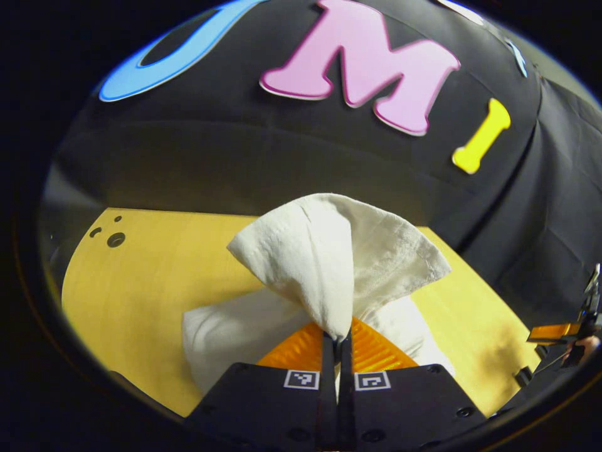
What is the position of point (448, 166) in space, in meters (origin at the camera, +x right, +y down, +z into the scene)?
(0.387, -0.192, 0.412)

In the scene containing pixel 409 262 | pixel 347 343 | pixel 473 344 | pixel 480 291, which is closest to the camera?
pixel 347 343

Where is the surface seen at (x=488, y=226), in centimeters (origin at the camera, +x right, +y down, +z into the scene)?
(77.2, -0.1, 56.3)

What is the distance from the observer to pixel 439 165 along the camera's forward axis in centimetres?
40.9

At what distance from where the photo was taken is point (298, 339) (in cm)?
9.5

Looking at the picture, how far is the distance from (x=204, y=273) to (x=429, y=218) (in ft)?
2.231

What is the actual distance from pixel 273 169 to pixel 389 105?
0.834ft

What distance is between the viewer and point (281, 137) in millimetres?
311

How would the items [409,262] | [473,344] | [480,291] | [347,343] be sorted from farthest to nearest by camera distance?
[480,291], [473,344], [409,262], [347,343]

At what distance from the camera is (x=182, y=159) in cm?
30.5

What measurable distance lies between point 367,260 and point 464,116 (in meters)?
0.491

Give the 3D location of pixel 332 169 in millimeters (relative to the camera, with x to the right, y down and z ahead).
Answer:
(59, -127, 381)

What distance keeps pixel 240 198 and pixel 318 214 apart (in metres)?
0.326

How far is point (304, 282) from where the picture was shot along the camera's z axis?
0.351 feet

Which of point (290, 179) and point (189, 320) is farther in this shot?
point (290, 179)

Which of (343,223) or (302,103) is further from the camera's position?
(302,103)

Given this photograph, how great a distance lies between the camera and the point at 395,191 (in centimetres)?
46.0

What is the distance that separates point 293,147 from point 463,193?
59.4 cm

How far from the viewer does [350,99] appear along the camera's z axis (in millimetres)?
265

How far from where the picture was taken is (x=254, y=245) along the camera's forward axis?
112mm

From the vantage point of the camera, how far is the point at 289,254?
109mm

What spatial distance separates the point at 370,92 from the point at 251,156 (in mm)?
242
